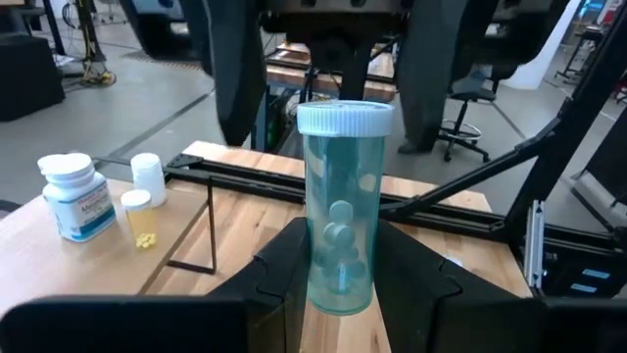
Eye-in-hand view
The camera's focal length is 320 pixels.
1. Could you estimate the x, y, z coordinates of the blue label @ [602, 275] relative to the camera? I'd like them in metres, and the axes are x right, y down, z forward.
[0.558, 0.187, 0.611]
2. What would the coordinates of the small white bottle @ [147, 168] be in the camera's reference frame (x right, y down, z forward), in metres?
[-0.197, -0.013, 0.369]
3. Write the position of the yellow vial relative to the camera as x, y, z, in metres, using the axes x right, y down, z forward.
[-0.179, 0.020, 0.315]
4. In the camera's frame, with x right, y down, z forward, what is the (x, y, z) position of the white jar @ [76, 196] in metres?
[-0.239, 0.017, 0.315]
